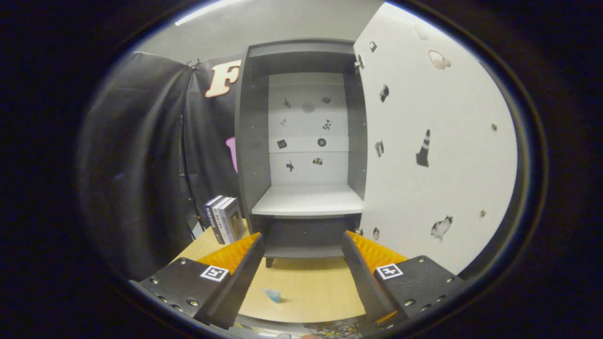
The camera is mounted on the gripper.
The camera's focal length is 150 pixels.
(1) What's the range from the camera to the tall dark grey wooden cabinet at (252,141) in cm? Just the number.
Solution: 44.3
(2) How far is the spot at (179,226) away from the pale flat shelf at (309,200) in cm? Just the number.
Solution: 90.0
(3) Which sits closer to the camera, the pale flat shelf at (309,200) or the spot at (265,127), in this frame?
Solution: pale flat shelf at (309,200)
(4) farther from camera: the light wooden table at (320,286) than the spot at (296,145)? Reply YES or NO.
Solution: NO
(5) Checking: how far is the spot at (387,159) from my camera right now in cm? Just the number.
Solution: 28.1
